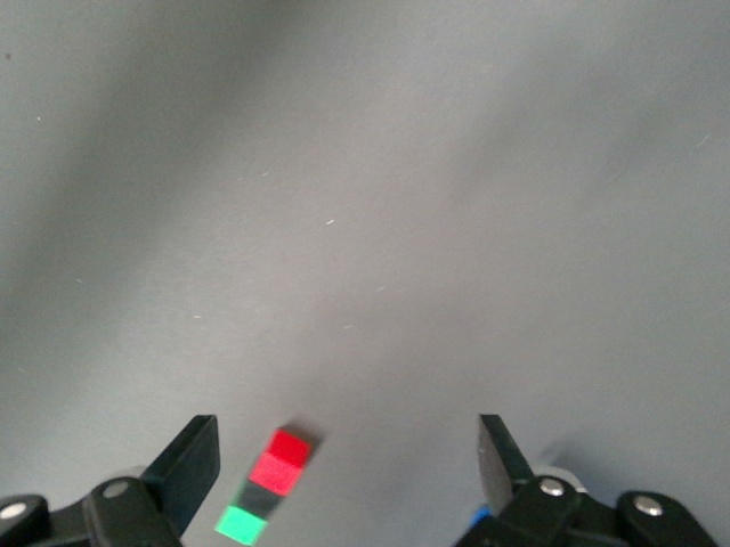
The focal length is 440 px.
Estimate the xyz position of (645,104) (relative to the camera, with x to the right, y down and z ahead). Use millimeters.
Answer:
(204, -126, 322)

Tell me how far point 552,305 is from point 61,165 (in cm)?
41.4

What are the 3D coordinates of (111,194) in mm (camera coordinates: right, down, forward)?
(-208, -66, 354)

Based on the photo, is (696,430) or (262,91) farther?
(696,430)

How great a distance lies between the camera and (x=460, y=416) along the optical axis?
39.3 centimetres

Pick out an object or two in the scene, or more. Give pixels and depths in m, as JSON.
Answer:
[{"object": "red cube", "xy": [280, 458], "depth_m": 0.378}]

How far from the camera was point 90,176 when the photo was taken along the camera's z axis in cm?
35.1

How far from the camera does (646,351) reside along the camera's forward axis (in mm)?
370

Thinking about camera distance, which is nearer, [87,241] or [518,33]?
[518,33]

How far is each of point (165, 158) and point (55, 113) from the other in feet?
0.299

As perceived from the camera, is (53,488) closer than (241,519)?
No

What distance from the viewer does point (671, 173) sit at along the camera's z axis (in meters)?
0.333

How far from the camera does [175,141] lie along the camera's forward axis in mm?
342

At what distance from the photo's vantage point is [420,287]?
364mm

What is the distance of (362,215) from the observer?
0.351 metres

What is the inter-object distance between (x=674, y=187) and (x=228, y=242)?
0.352 meters

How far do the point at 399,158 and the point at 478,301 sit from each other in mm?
132

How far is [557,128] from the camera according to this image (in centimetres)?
32.8
